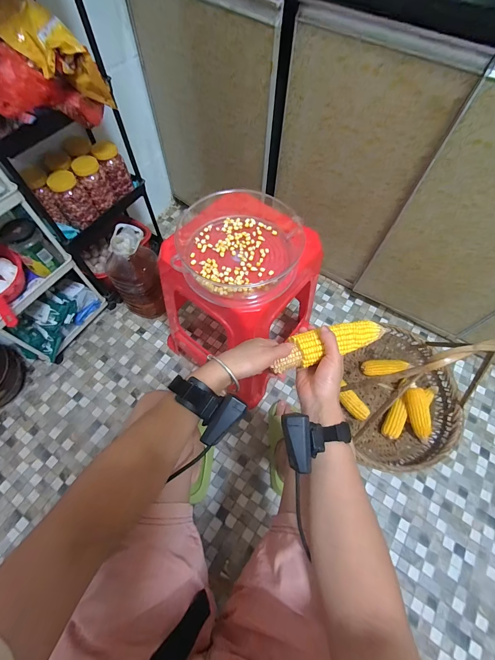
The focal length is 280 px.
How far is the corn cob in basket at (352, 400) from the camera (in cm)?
85.8
